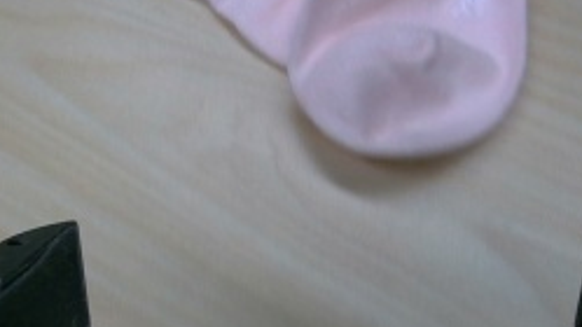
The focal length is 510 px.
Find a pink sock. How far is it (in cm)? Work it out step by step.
Location: (382, 8)
Opposite edges: (251, 42), (524, 42)
Size in pixels = 524 - 251 = 273 px
True size ≈ 9.3 cm
Depth = focal length × true size / size in pixels = 510 × 9.3 / 273 = 17.4 cm
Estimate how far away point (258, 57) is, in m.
0.175
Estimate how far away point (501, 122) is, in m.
0.163
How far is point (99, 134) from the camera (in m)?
0.167
